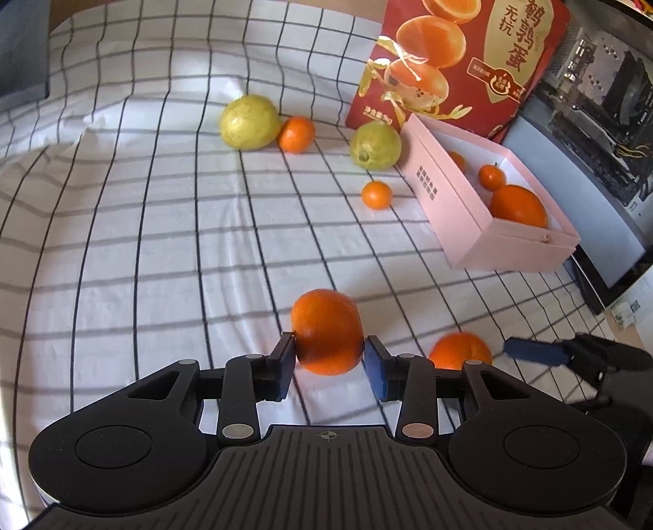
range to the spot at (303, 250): 0.238 m.
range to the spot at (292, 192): 0.278 m.
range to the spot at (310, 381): 0.175 m.
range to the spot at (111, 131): 0.243 m.
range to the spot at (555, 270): 0.339 m.
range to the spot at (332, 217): 0.270 m.
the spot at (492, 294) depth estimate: 0.269 m.
